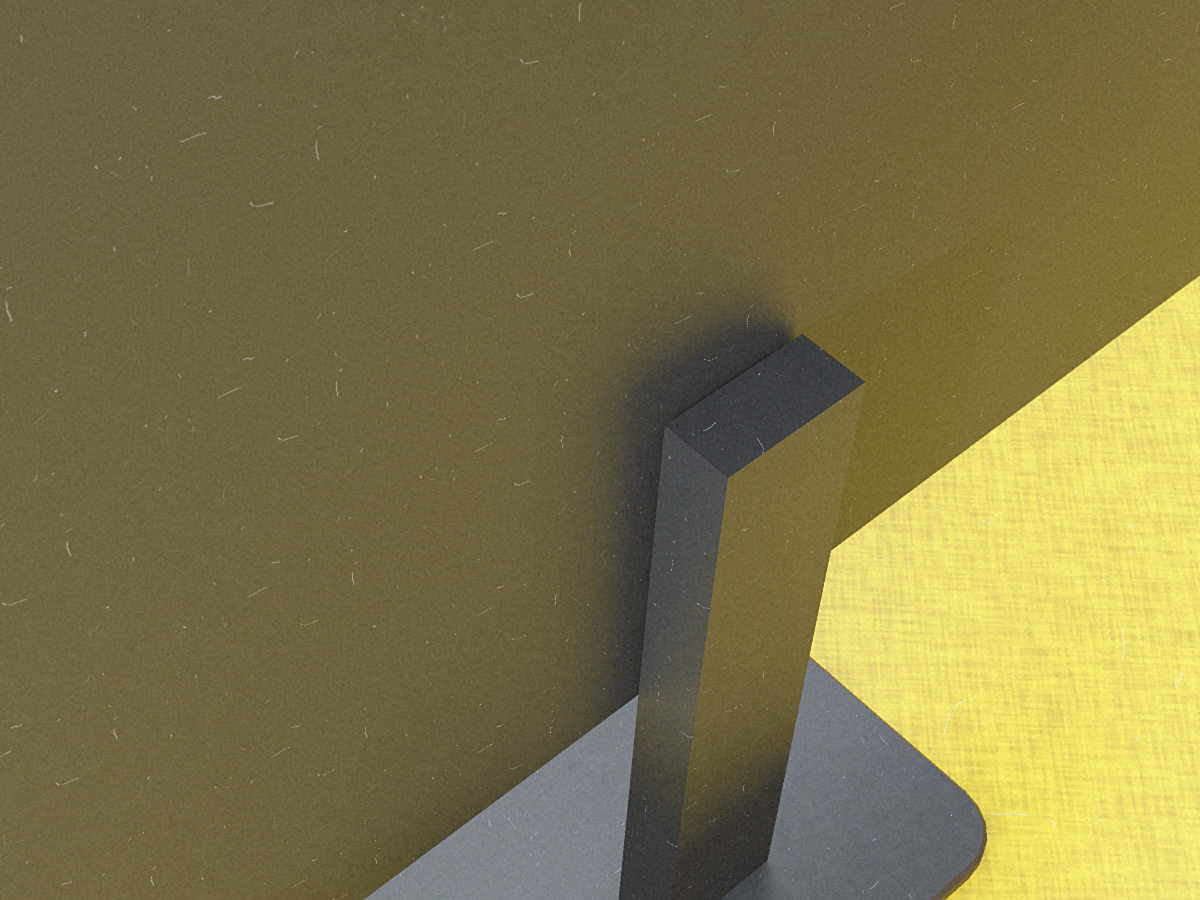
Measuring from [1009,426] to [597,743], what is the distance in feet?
0.874

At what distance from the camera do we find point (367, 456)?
0.474m

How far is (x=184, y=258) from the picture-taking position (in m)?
0.390

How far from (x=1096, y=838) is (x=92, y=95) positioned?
57.9 cm

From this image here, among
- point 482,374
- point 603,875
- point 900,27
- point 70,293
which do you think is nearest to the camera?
point 70,293

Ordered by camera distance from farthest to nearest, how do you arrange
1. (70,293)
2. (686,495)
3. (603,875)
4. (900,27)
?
(603,875), (686,495), (900,27), (70,293)

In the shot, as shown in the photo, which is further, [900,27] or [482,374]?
[900,27]

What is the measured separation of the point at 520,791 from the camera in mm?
799

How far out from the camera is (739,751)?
2.260 feet

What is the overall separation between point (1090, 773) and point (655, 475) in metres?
0.329

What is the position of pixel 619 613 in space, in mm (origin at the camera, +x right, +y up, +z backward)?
(6, -50, -621)

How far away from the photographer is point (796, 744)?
2.683ft

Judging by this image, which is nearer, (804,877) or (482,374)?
(482,374)

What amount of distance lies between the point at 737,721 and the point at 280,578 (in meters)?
0.233

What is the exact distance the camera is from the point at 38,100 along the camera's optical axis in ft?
1.120

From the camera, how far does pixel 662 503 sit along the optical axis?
1.931 ft

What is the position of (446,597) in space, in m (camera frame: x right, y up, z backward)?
(-0.041, -0.039, -0.540)

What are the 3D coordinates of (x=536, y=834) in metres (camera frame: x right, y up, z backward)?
(-0.024, -0.148, -0.786)

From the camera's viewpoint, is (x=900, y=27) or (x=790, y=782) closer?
(x=900, y=27)

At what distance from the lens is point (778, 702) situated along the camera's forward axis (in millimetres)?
687

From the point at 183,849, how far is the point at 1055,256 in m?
0.355

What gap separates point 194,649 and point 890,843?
1.291 ft

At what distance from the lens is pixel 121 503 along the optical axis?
1.382 feet
